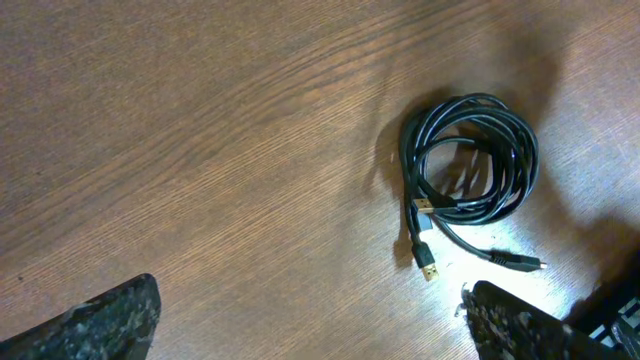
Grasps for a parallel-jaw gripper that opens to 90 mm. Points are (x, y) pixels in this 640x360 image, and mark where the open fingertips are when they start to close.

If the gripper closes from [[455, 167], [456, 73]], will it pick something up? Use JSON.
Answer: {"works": true}

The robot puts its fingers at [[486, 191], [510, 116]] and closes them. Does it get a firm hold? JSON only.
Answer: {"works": false, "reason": "finger_hits_object"}

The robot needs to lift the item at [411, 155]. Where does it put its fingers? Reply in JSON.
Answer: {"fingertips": [[468, 167], [476, 243]]}

